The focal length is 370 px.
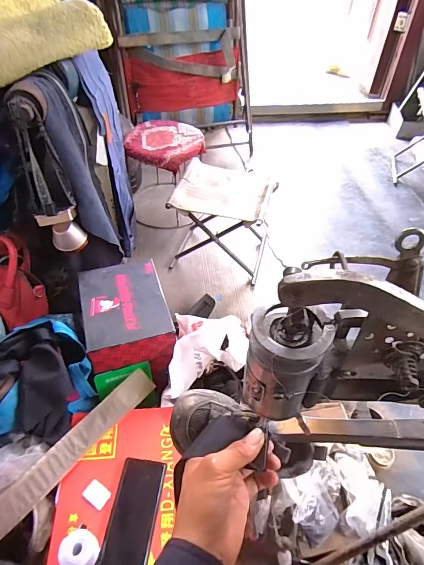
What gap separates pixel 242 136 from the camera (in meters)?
1.611

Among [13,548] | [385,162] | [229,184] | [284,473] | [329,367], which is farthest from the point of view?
[385,162]

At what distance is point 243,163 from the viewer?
4.987 ft

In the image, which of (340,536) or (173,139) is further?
(173,139)

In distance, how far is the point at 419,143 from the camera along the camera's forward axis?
60.40 inches

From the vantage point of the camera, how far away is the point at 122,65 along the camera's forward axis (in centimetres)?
124.8

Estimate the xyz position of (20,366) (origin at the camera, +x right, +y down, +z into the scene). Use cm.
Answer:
(-34.4, 15.1, 67.4)

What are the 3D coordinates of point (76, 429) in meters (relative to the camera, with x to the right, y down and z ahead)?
(-0.237, 0.258, 0.656)

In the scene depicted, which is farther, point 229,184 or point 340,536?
point 229,184

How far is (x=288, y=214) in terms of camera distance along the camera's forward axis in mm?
1326

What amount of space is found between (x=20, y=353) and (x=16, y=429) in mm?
128

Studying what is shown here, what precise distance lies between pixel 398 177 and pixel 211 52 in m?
0.840

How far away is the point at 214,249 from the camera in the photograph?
1.182 m

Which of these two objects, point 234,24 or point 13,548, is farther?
point 234,24

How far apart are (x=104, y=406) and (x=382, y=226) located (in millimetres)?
1083

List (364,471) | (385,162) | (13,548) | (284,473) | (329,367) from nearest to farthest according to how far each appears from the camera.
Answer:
(329,367)
(284,473)
(13,548)
(364,471)
(385,162)

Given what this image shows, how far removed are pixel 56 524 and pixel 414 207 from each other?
1.414 metres

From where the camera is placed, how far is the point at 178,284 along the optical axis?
109.7cm

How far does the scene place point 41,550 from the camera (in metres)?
0.572

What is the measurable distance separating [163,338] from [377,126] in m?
1.541

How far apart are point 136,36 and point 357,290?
129.3 centimetres

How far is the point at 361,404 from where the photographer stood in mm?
812

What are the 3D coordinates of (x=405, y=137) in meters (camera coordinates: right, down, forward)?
(0.846, -0.632, 1.634)
